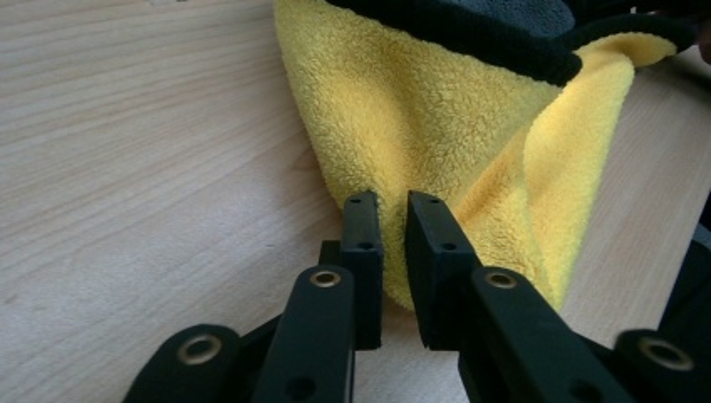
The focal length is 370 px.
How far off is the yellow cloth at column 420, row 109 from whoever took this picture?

about 12.7 centimetres

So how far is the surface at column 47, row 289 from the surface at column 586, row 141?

about 21.3 centimetres

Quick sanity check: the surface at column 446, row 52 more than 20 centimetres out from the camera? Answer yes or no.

no

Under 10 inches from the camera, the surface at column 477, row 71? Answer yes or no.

yes

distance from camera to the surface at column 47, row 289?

about 9.8 centimetres

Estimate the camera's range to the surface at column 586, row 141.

about 17.2 centimetres

